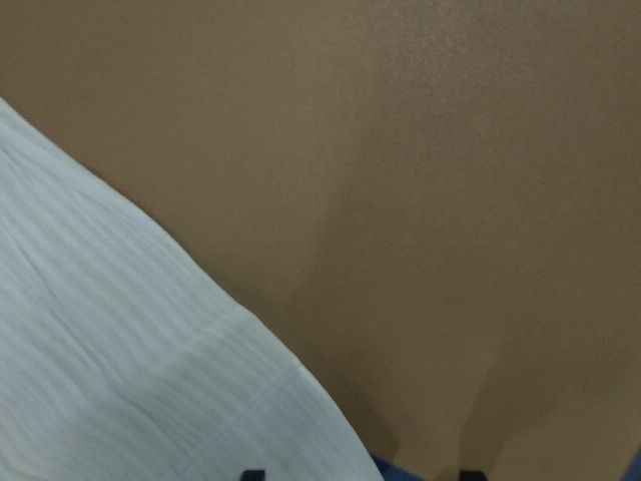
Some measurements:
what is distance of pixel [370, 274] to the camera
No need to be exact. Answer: 15 cm or so.
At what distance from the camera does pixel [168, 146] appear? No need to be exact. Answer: I'd say 15 cm.
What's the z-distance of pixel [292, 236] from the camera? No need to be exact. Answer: About 15 cm.
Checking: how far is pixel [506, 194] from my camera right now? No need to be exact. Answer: Approximately 15 cm.
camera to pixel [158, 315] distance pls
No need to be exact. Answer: Its depth is about 15 cm.
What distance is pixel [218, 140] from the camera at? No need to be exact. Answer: Approximately 15 cm.
